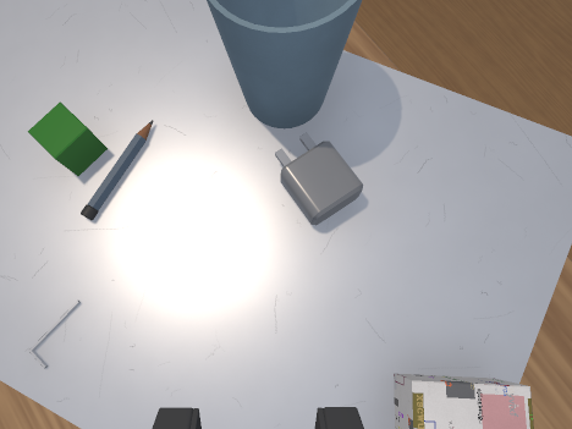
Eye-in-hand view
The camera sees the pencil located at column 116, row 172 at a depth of 28 cm.
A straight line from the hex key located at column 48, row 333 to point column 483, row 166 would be 34 cm long.
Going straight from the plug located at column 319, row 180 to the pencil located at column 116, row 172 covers 15 cm.
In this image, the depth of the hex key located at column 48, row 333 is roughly 25 cm.
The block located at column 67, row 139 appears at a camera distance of 26 cm.
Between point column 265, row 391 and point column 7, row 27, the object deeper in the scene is point column 7, row 27.
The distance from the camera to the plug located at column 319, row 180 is 26 cm.
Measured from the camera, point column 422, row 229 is 28 cm away.
